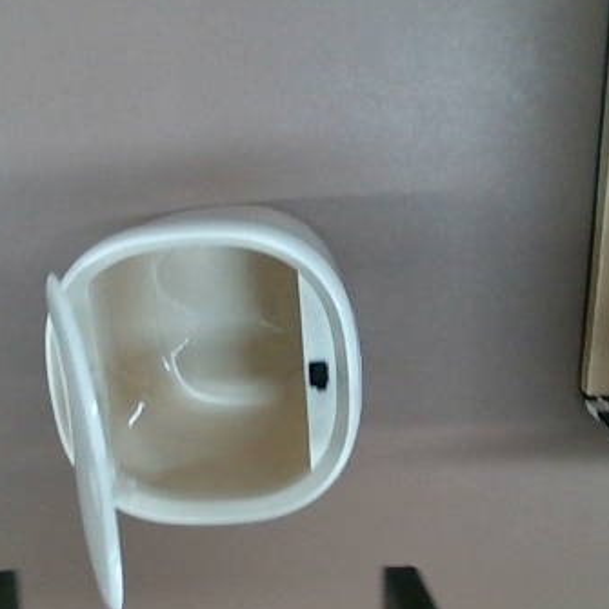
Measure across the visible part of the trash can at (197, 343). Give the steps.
True span ≈ 13.3 cm
Opposite edges: (165, 219), (244, 520)
Apparent span = √((244 - 165)² + (520 - 219)²) = 311 px
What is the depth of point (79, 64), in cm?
39.2
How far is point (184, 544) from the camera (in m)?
0.465
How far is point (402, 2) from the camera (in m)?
0.367
